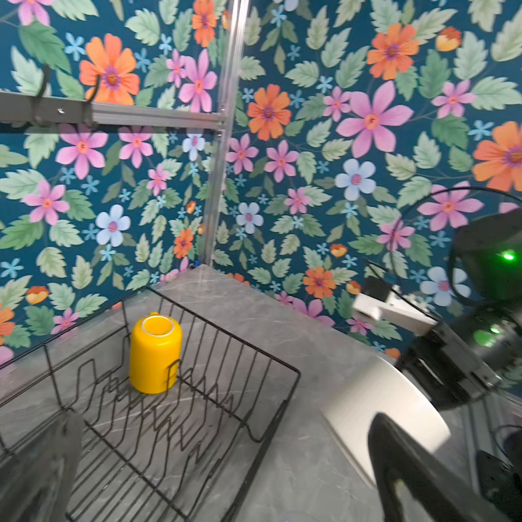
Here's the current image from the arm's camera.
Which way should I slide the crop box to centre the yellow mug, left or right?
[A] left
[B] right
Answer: [A]
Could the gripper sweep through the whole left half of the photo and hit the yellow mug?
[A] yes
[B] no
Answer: [A]
